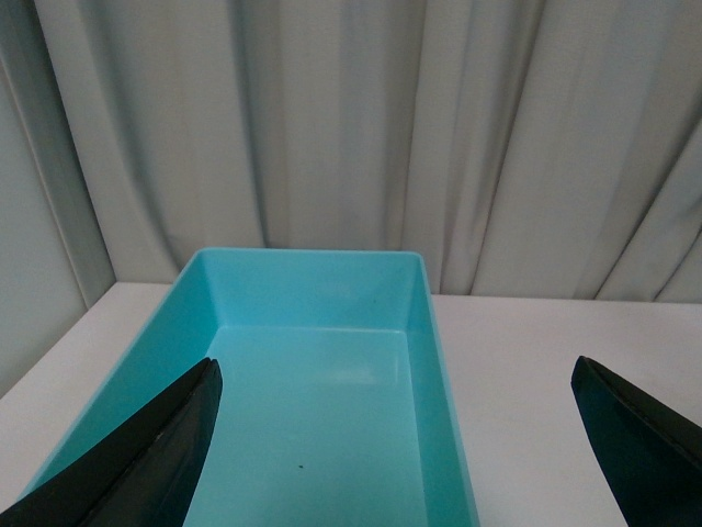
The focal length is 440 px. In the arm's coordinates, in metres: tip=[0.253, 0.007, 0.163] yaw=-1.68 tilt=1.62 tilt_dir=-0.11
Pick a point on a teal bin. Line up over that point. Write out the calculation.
Teal bin: pixel (433, 363)
Where the gripper would land: below the image
Gap right in the image ≈ 0.058 m
Gap up in the image ≈ 0.182 m
Image right, in the arm's axes = (cos(yaw), sin(yaw)) = (cos(-1.68), sin(-1.68)) = (-0.109, -0.994)
Image up, in the arm's axes = (-sin(yaw), cos(yaw)) = (0.994, -0.109)
Move = gap right × image right + gap up × image up = 0.058 × (-0.109, -0.994) + 0.182 × (0.994, -0.109) = (0.175, -0.077) m
Goal = tip + move = (0.253, 0.007) + (0.175, -0.077) = (0.428, -0.070) m
Distance to move = √(0.175² + (-0.077)²) = 0.191 m
Lined up to begin with (within 0.02 m)? 0.191 ≥ 0.02, so no
